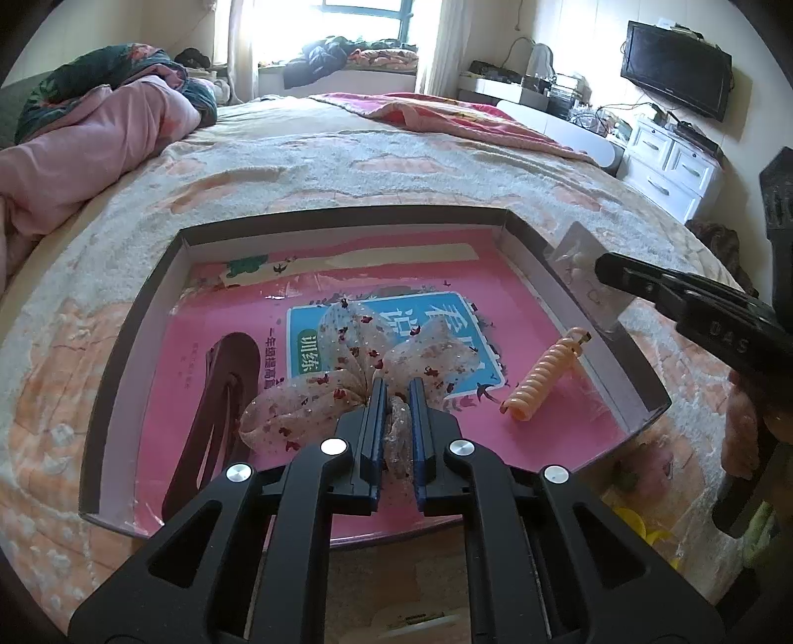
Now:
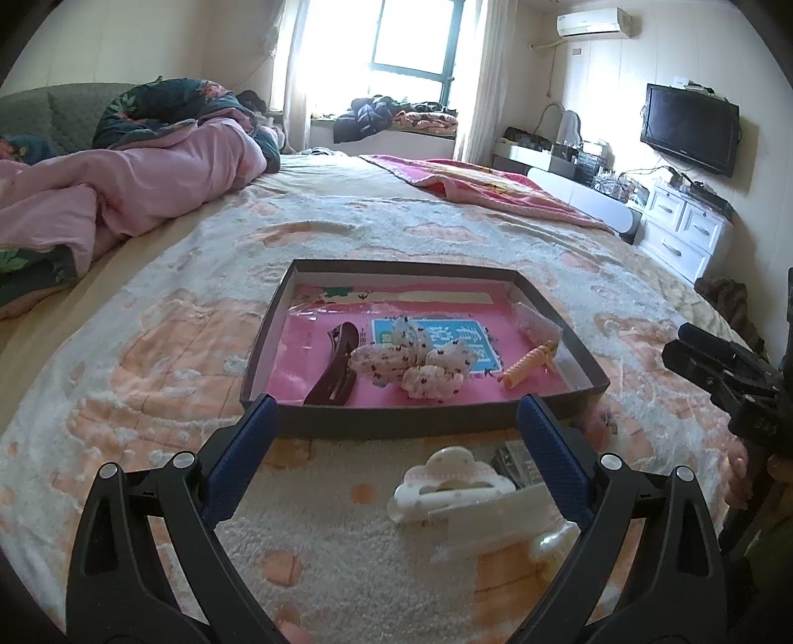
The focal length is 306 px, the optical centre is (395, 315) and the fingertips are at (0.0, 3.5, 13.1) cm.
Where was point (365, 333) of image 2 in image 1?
[274, 339]
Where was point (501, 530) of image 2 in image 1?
out of view
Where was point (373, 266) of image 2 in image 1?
[302, 219]
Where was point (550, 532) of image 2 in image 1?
out of view
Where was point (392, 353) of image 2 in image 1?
[317, 389]
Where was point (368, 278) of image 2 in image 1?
[291, 239]
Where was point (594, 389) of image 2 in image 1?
[653, 418]
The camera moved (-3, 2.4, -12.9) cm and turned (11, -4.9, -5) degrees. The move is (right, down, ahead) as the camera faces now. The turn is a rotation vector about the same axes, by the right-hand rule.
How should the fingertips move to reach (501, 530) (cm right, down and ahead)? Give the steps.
Match in image 1: out of view, so can't triangulate
Depth by eye ≈ 13.8 cm
Right of the camera ≈ 6.2 cm
Down from the camera ≈ 12.6 cm
From the fingertips = (right, down, depth) − fingertips = (6.2, 12.6, 13.8) − (0.0, 3.5, 13.1) = (6.2, 9.1, 0.7) cm
Between the fingers? no
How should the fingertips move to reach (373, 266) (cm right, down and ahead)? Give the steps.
Match in image 1: (302, 219)
Lens distortion: too large to triangulate
Depth by eye ≈ 37.9 cm
Right of the camera = (x − centre x) × depth ÷ focal length = (373 − 395) × 37.9 ÷ 306 = -2.7 cm
Down from the camera = (y − centre y) × depth ÷ focal length = (266 − 315) × 37.9 ÷ 306 = -6.1 cm
From the fingertips = (right, down, depth) − fingertips = (-2.7, -6.1, 37.9) − (0.0, 3.5, 13.1) = (-2.7, -9.6, 24.8) cm
Between the fingers? no
